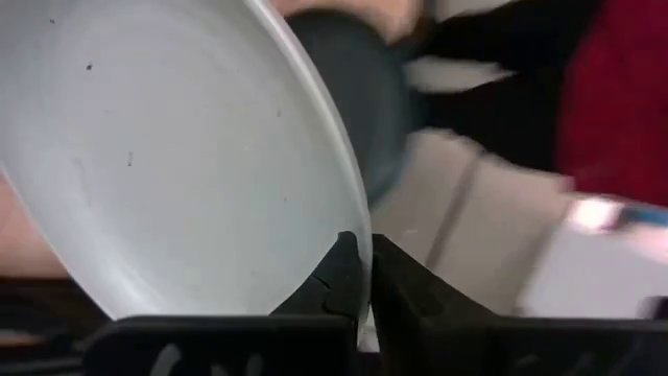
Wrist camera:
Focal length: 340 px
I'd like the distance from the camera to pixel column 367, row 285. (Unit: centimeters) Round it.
9 cm from the camera.
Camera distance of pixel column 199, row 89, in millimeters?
Looks like 116 mm.
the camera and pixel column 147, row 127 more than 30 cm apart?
No
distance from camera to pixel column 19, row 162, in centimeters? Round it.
About 14 cm from the camera.
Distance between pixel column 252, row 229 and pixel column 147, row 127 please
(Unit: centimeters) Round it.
It's about 6 cm.
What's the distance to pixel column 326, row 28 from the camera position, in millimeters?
Roughly 296 mm from the viewpoint.
